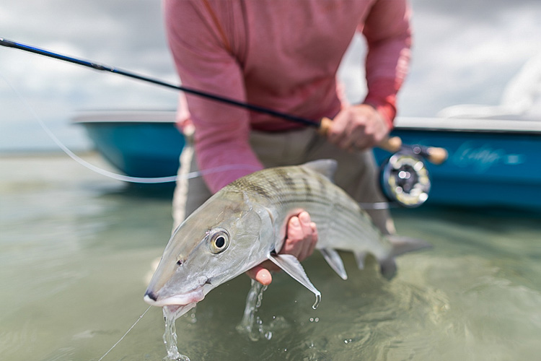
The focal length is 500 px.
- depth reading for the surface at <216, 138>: 730 mm
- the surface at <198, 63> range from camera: 699 mm
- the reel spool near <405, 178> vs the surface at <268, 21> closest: the surface at <268, 21>
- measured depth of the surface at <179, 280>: 466 mm
